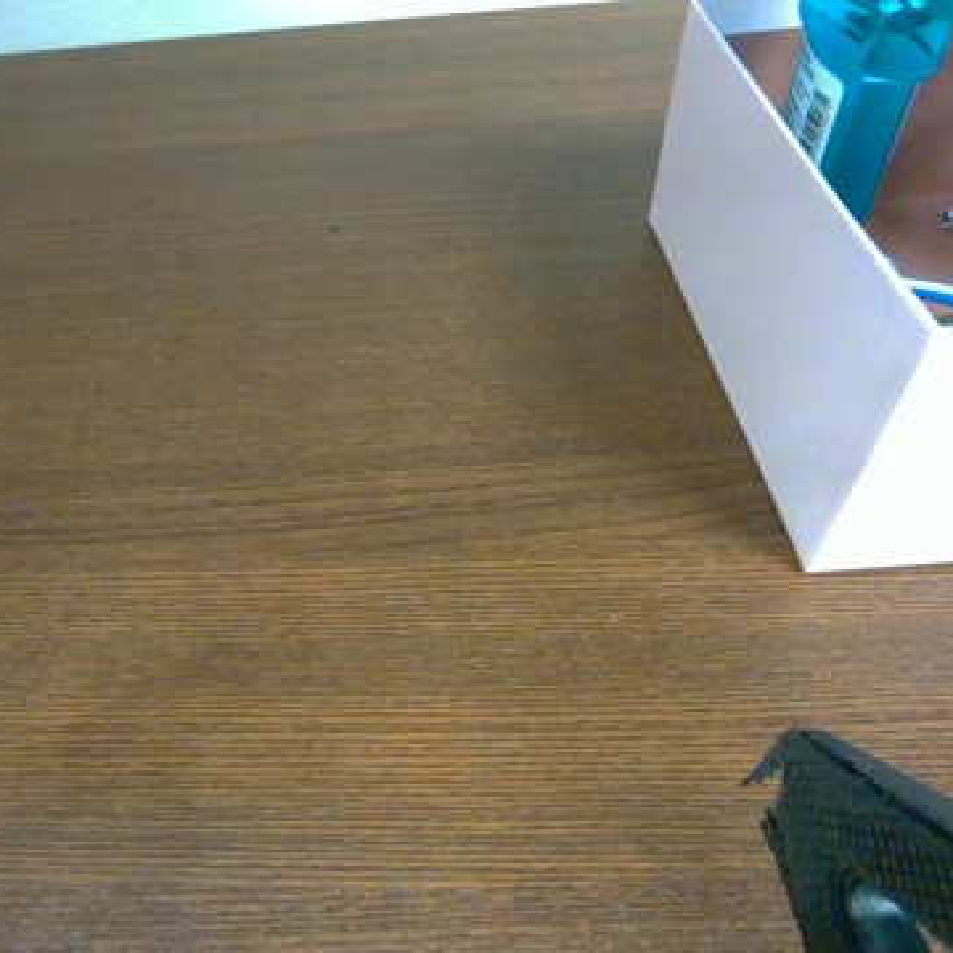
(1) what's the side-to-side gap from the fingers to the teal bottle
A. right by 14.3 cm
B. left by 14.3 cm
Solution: A
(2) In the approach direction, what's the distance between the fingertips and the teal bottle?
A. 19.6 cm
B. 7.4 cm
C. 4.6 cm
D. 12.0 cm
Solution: A
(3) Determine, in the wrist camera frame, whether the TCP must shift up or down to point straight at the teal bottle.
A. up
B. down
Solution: A
